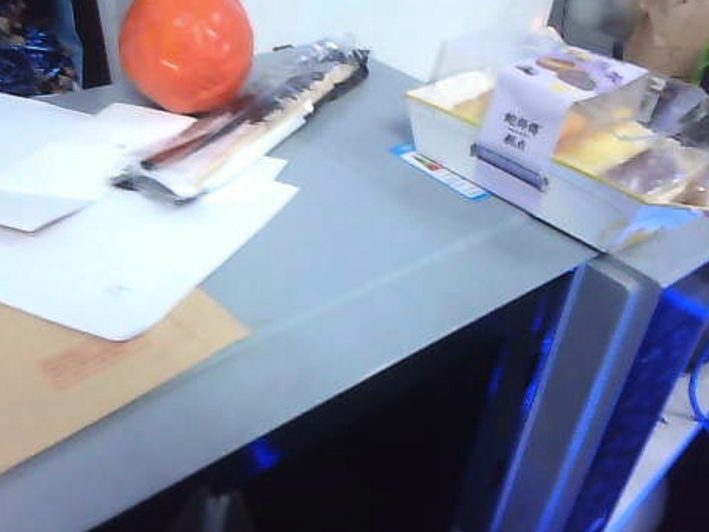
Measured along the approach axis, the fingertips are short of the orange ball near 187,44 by 30.2 cm.
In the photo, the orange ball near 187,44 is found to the left of the gripper.
